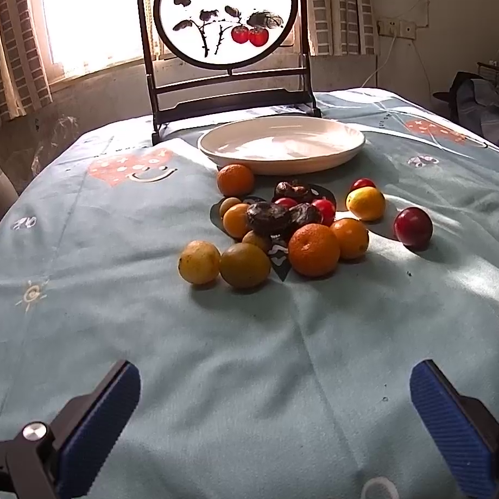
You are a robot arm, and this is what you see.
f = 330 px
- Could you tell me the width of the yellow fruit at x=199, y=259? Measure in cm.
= 3.6
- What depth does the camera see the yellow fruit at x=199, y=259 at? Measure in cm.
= 27.3
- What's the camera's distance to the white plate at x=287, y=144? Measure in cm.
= 53.6
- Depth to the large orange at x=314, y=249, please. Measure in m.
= 0.269
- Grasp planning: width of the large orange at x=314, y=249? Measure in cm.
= 4.2
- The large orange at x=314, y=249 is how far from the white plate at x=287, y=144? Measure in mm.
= 330
